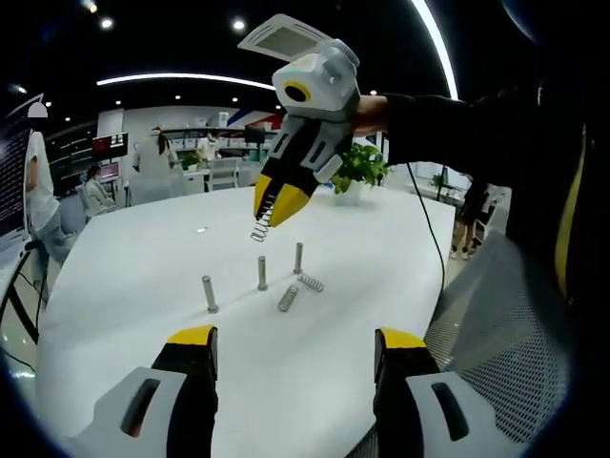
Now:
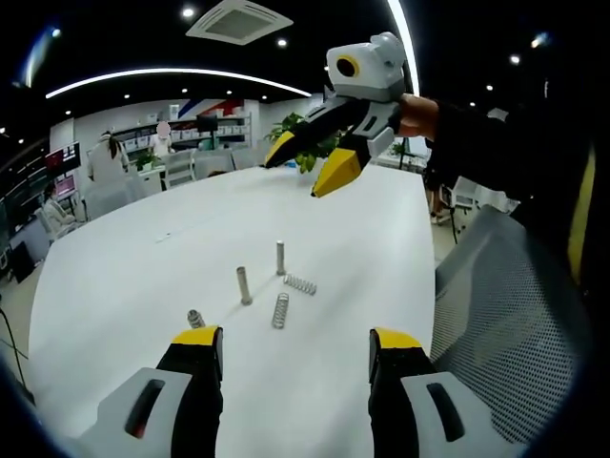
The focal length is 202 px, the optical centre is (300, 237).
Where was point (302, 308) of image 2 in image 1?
[311, 302]
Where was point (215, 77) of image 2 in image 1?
[265, 91]
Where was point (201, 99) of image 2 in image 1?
[250, 110]
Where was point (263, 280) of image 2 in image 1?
[280, 273]
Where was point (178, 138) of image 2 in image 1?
[225, 145]
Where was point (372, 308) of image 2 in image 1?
[369, 311]
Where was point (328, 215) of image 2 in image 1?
[353, 232]
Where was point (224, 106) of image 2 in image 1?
[272, 120]
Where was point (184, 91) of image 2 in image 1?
[234, 100]
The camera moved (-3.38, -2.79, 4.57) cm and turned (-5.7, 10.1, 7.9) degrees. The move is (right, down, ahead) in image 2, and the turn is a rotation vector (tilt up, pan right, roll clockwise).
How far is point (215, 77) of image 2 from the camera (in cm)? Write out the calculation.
In image 1: (265, 91)
Lens distortion: too large to triangulate
Depth by eye ≈ 368.7 cm
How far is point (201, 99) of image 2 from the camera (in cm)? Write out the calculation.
In image 1: (250, 110)
Lens distortion: too large to triangulate
Depth by eye ≈ 446.6 cm
